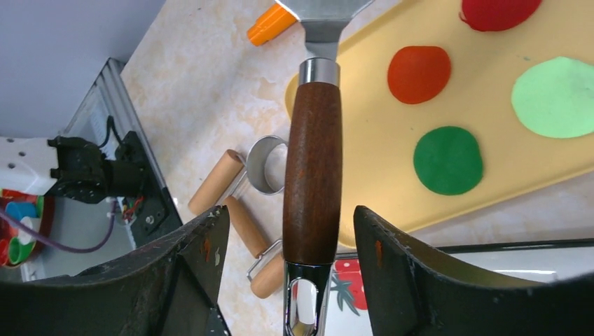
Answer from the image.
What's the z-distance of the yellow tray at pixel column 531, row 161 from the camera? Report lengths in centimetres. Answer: 25.0 cm
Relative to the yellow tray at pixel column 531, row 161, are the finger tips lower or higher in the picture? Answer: Lower
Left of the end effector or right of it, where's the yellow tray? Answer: Right
